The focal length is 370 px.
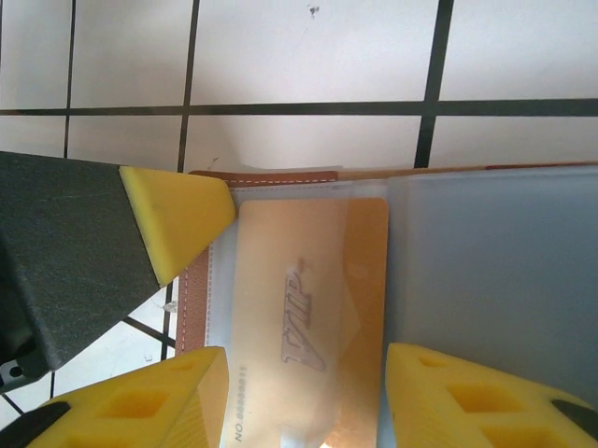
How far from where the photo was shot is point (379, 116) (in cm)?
10.8

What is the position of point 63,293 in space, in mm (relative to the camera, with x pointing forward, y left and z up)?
(93, 60, -17)

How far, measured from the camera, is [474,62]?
0.094 meters

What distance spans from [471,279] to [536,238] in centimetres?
1.8

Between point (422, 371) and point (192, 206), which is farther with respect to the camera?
point (192, 206)

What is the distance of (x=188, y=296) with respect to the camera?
137mm

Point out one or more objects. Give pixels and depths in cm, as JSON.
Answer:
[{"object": "pale grey panel", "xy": [495, 262], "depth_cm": 9.0}, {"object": "tan credit card", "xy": [308, 281], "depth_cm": 11.2}]

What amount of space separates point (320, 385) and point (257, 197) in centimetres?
6.4

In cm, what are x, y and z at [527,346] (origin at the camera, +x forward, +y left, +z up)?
(8.6, -5.4, -2.8)

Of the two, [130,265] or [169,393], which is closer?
[169,393]

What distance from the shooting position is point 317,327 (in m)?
0.111

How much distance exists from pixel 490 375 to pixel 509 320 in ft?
0.073

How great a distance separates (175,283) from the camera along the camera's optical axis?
15.9 cm

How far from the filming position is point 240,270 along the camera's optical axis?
127 mm

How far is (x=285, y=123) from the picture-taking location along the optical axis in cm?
12.6

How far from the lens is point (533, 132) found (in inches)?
3.43

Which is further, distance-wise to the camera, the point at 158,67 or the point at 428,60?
the point at 158,67

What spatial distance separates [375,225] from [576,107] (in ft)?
0.175
